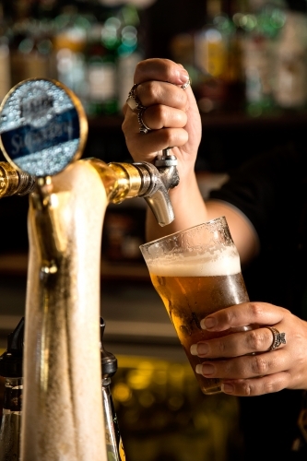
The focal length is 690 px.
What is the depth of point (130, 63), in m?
2.523
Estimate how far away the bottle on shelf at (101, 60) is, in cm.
248.4
